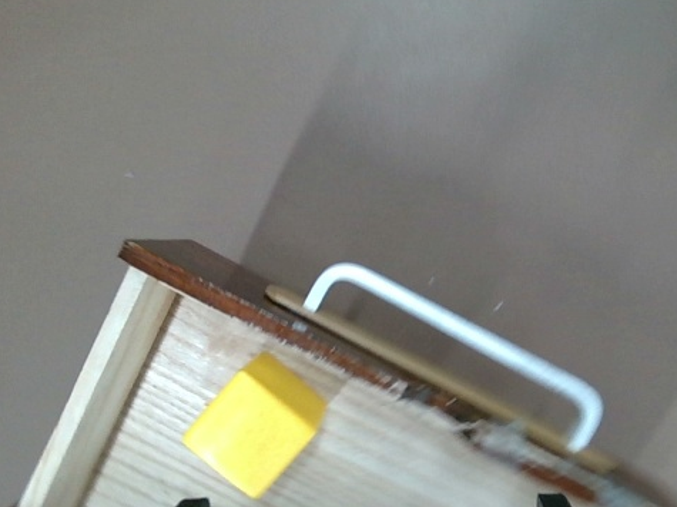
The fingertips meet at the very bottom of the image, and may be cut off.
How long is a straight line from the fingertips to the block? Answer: 13.0 centimeters
